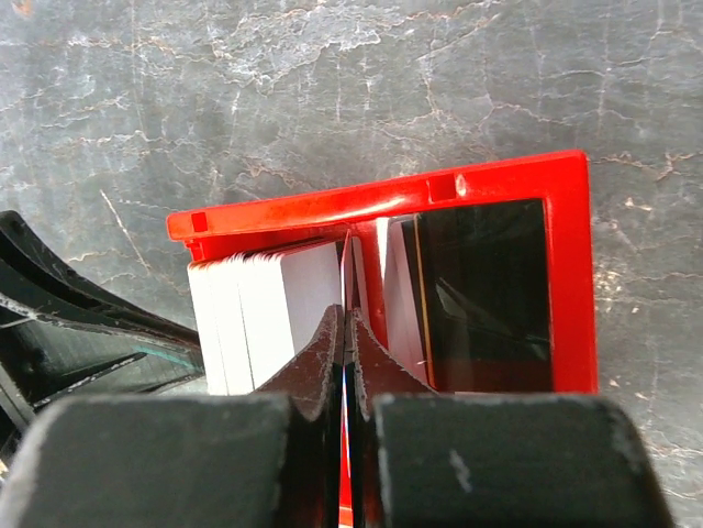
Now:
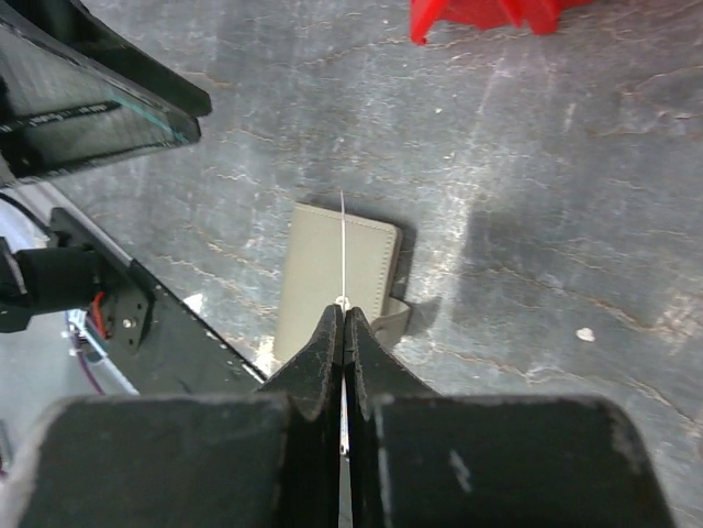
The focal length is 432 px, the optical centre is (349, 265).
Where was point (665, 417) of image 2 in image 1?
out of view
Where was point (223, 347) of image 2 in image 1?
out of view
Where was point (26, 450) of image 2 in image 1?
on the gripper
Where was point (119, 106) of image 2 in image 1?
moved
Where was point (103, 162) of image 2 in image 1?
moved
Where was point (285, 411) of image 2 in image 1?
on the gripper
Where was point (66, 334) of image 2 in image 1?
out of view
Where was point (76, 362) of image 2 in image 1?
out of view
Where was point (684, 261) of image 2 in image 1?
out of view
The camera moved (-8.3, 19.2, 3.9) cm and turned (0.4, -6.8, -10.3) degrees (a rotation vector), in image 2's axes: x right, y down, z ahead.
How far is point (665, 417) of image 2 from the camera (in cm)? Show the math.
Same point in image 1: out of view, so can't triangulate
Depth ~ 19.0 cm
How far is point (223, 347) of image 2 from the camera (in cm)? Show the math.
Same point in image 1: out of view, so can't triangulate
Depth ~ 34.9 cm
